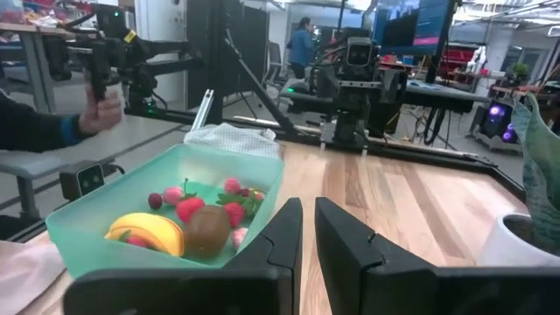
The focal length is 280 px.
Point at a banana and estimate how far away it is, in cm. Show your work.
Position in the image: (152, 227)
Edges: (115, 222), (182, 240)
Span in the image = sqrt((182 - 115)^2 + (240 - 222)^2) = 69 px
Physical span: about 8.2 cm
Depth = focal length * physical span / span in the image = 280 * 8.2 / 69 = 33.3 cm
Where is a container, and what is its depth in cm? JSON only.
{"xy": [84, 259], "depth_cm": 25.8}
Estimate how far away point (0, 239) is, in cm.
31.5
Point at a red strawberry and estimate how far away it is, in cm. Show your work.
Position in the image: (234, 209)
Edges: (231, 203), (239, 223)
Span in the image = sqrt((239 - 231)^2 + (223 - 203)^2) = 22 px
Physical span: about 3.0 cm
Depth = focal length * physical span / span in the image = 280 * 3.0 / 22 = 38.2 cm
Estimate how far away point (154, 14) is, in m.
3.79
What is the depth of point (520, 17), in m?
4.27
